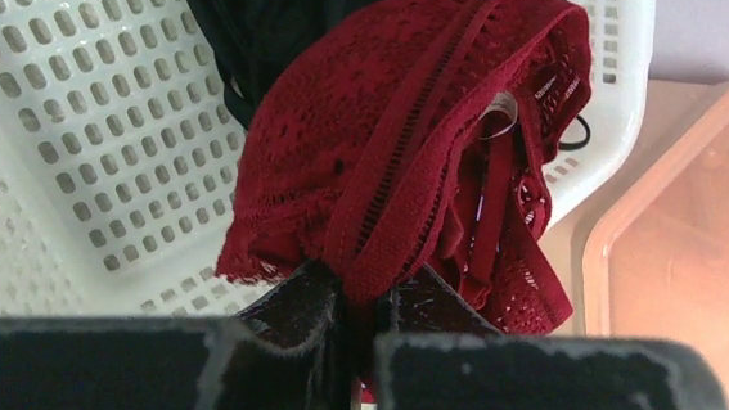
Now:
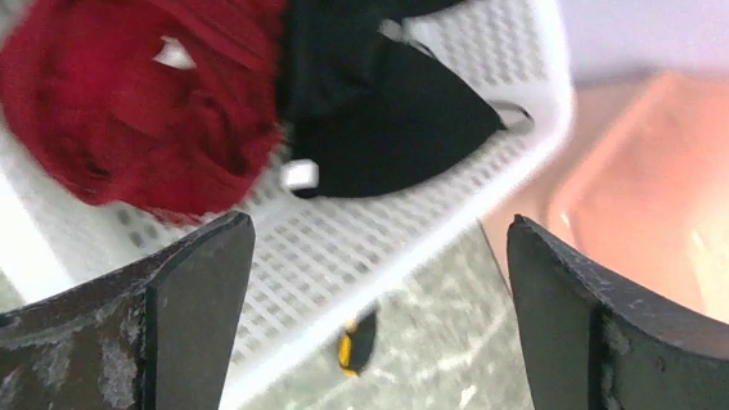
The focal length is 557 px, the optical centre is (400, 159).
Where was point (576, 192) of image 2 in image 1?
[620, 220]
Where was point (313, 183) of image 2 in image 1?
hidden
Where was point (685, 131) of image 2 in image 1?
out of view
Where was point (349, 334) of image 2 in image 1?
hidden
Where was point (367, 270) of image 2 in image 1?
hidden
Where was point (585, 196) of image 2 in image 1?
[633, 228]
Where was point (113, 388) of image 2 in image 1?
on the gripper
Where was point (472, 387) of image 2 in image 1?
hidden
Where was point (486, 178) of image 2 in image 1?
hidden
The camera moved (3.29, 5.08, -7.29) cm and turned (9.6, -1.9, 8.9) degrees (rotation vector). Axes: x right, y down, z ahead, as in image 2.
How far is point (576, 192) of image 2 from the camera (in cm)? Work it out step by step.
Same point in image 1: (620, 220)
Lens distortion: small
Corrected for the turn = (620, 220) rotated by (-9.6, 1.9, -8.9) degrees = (663, 280)
Shift in y = 280 - 192 = 88 px
Pixels from centre = 280 - 159 = 121 px
Depth = (focal length · move down - pixels from centre · move ahead) / shift = (557 · 5.08 - 121 · (-7.29)) / 88 = (2829.56 - (-882.09)) / 88 = 3711.65 / 88 = 42.2 cm
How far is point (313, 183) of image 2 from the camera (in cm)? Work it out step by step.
Same point in image 1: hidden, so can't triangulate
Depth ≈ 37.0 cm
